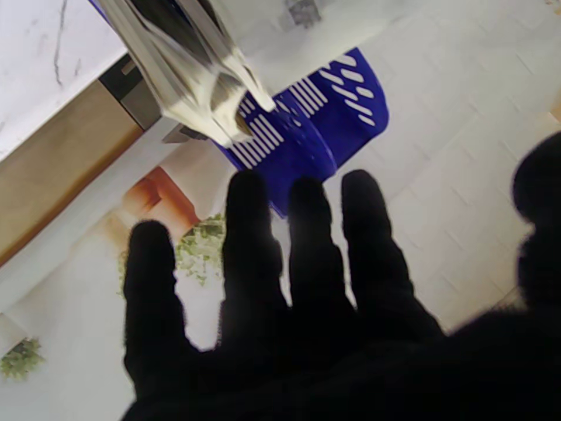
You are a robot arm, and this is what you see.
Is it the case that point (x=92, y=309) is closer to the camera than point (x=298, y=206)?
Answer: No.
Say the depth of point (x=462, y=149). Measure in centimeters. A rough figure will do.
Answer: Around 59 centimeters.
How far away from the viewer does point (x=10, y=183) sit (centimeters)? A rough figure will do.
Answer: Close to 53 centimeters.
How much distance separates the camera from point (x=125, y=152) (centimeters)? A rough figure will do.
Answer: I'd say 54 centimeters.
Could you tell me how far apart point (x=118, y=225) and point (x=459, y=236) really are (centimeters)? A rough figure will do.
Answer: Around 62 centimeters, point to point.
